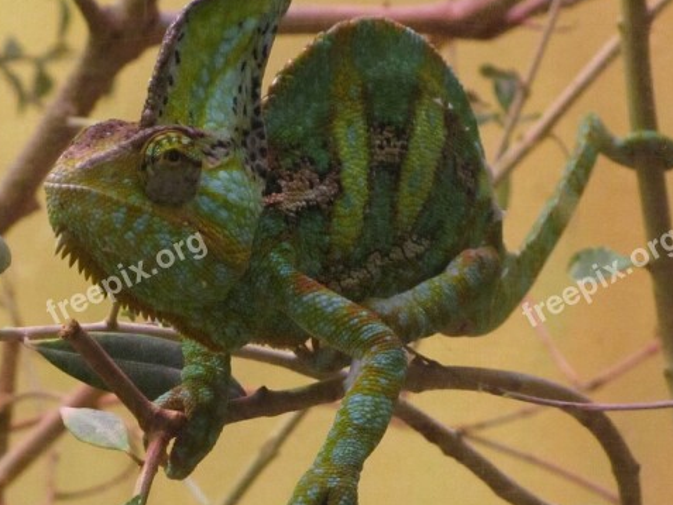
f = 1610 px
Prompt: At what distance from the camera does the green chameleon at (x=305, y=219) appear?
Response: 40.8 cm

